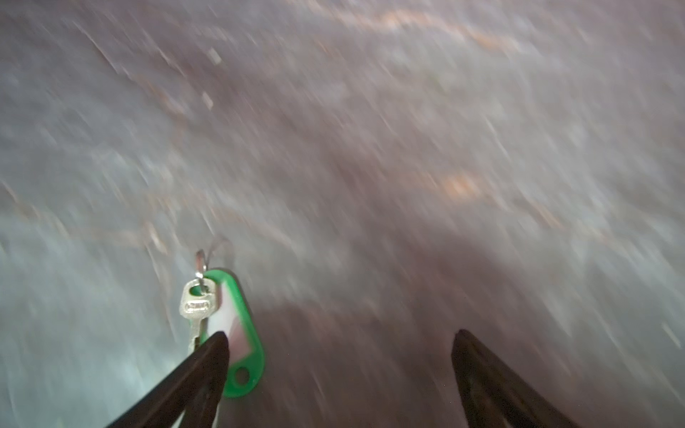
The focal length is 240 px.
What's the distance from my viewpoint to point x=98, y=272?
0.104 metres.
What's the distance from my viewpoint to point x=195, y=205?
0.114 metres.
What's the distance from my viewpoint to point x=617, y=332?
0.104 metres.
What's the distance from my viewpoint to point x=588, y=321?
0.105 metres.
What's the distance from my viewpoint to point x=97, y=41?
0.138 metres.
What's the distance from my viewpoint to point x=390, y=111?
0.132 metres.
